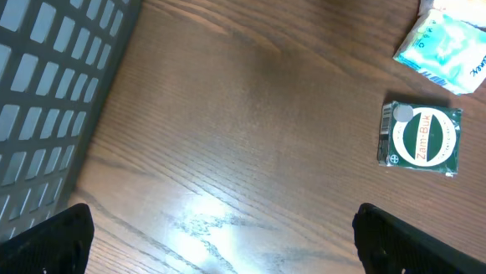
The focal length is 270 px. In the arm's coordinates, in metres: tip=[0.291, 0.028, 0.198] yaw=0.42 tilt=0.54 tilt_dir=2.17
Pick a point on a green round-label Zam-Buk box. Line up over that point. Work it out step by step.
Green round-label Zam-Buk box: at (420, 127)
Going straight down, the gripper lands at: (238, 169)
Gap right in the picture ≈ 0.174 m
Gap up in the picture ≈ 0.044 m
Picture right, in the arm's axes = (cos(yaw), sin(yaw)) = (cos(0.42), sin(0.42)) = (0.913, 0.408)
Picture up, in the arm's axes = (-sin(yaw), cos(yaw)) = (-0.408, 0.913)
Move = gap right · picture right + gap up · picture up = 0.174 · (0.913, 0.408) + 0.044 · (-0.408, 0.913) = (0.141, 0.111) m
Goal = tip + move = (0.291, 0.028) + (0.141, 0.111) = (0.432, 0.139) m
Distance to move = √(0.141² + 0.111²) = 0.179 m
Lined up to begin with (within 0.02 m)? 0.179 ≥ 0.02, so no
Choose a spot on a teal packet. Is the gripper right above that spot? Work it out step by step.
Teal packet: at (442, 50)
Going straight down, the gripper lands at: (238, 169)
Gap right in the picture ≈ 0.193 m
Gap up in the picture ≈ 0.116 m
Picture right, in the arm's axes = (cos(yaw), sin(yaw)) = (cos(0.42), sin(0.42)) = (0.913, 0.408)
Picture up, in the arm's axes = (-sin(yaw), cos(yaw)) = (-0.408, 0.913)
Move = gap right · picture right + gap up · picture up = 0.193 · (0.913, 0.408) + 0.116 · (-0.408, 0.913) = (0.129, 0.185) m
Goal = tip + move = (0.291, 0.028) + (0.129, 0.185) = (0.420, 0.213) m
Distance to move = √(0.129² + 0.185²) = 0.226 m
Lined up (within 0.02 m)? 0.226 ≥ 0.02, so no
